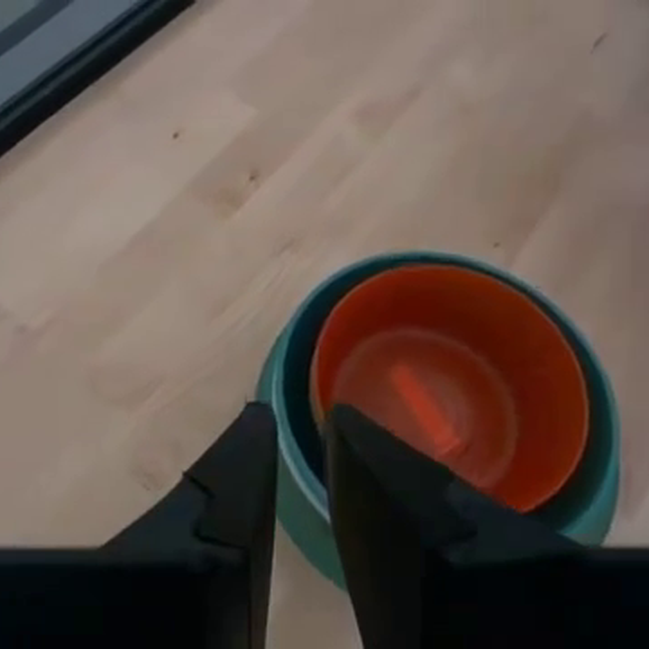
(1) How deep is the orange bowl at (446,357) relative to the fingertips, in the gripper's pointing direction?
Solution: 7.0 inches.
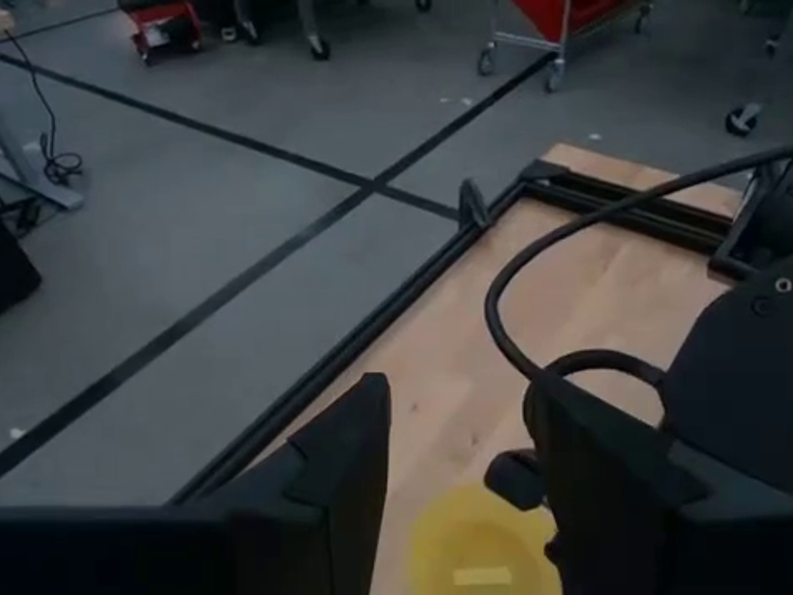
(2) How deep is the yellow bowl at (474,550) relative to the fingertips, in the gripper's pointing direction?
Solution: 9.8 inches.
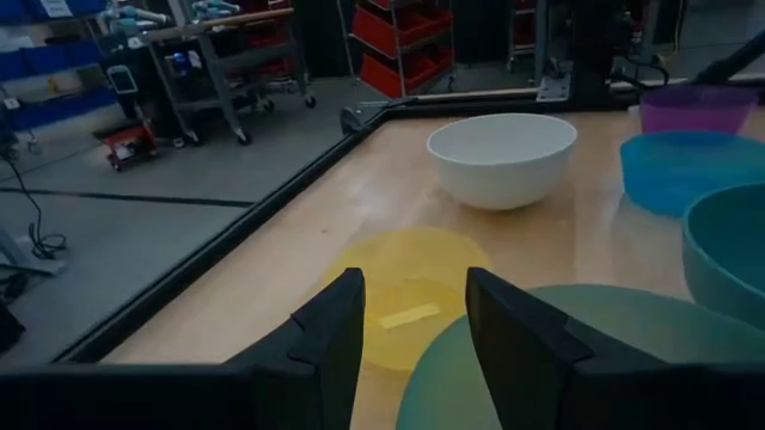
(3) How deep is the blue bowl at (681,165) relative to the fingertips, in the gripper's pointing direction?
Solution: 12.3 inches.
